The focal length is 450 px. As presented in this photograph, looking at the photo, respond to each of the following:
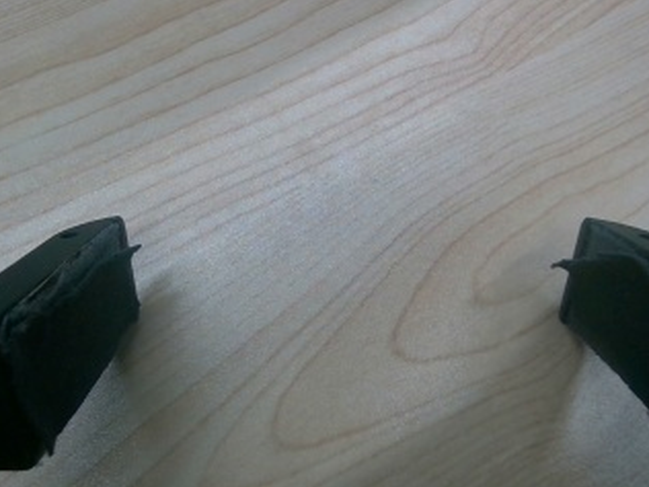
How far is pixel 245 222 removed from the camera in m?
0.10

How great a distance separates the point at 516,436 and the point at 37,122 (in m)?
0.13

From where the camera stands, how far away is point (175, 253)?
0.330 ft

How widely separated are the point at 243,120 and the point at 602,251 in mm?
85

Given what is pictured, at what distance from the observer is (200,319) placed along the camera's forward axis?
95 millimetres

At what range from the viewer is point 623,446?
0.294 ft

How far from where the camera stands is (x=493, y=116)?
11.7cm

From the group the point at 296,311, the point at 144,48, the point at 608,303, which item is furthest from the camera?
the point at 144,48

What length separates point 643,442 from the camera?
0.295 feet

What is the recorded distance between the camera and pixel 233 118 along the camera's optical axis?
0.11m

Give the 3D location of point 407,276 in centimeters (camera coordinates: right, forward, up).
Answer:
(1.9, 10.1, -0.7)

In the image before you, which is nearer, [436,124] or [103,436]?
[103,436]

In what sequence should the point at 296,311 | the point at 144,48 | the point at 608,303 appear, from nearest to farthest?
1. the point at 608,303
2. the point at 296,311
3. the point at 144,48

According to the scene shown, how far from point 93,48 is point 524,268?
0.413 feet

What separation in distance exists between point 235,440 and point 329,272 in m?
0.04

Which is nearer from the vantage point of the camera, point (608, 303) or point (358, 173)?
point (608, 303)

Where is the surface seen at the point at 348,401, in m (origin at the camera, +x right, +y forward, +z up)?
(0.005, 0.091, -0.032)

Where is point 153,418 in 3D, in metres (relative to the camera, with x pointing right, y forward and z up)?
(-0.034, 0.088, -0.035)

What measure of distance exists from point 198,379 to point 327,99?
7.6 centimetres

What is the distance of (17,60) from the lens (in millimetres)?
118

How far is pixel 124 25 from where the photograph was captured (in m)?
0.12
